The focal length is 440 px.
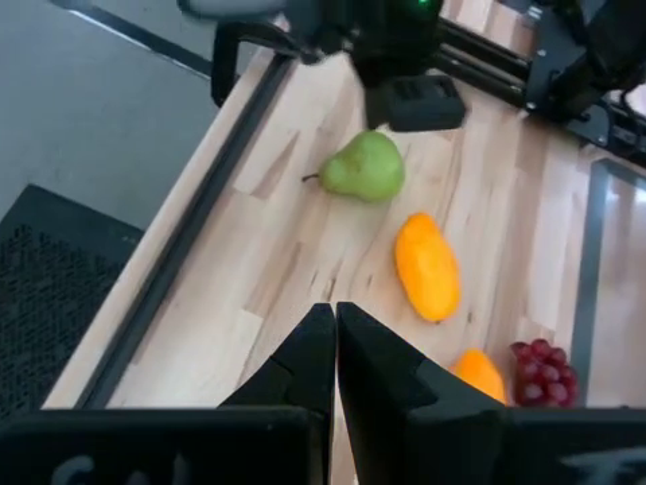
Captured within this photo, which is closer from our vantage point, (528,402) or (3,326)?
(528,402)

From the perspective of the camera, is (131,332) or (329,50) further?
(131,332)

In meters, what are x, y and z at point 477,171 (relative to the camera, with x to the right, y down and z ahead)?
(0.192, -0.089, 0.562)

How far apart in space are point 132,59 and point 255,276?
134.9 centimetres

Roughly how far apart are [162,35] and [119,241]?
3.783ft

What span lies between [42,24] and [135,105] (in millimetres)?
449

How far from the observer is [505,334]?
0.48 metres

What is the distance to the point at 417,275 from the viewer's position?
0.44m

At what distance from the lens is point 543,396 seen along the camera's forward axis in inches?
16.86

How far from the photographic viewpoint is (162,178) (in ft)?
4.32

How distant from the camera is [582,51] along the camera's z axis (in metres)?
0.66

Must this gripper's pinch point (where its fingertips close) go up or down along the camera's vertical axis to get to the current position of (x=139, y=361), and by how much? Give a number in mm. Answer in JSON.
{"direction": "down", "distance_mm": 86}

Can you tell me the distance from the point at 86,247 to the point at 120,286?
317 millimetres

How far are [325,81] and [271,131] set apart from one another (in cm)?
10.9

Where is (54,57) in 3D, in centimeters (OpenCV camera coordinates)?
(-89.1, -61.5, 138.3)

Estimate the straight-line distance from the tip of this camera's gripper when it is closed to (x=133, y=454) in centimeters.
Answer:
7.7

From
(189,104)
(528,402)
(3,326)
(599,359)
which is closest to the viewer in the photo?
(528,402)

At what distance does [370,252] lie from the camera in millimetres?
479

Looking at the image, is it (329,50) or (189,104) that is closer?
(329,50)

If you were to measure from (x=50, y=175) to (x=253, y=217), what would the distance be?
3.551 ft

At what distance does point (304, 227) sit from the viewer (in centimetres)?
46.9

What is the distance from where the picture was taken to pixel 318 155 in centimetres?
50.8

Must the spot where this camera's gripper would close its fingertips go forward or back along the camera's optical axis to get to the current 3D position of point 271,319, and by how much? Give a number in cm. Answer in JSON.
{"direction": "forward", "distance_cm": 31.2}

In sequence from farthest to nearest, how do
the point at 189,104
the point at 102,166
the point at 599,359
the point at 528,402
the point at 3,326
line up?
the point at 189,104 → the point at 102,166 → the point at 3,326 → the point at 599,359 → the point at 528,402

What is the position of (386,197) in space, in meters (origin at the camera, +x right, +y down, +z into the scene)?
(0.067, -0.048, 0.474)

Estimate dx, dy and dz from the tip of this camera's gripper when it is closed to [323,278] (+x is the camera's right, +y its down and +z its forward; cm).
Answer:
(-0.3, 1.7, 34.4)

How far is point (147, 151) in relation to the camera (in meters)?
1.34
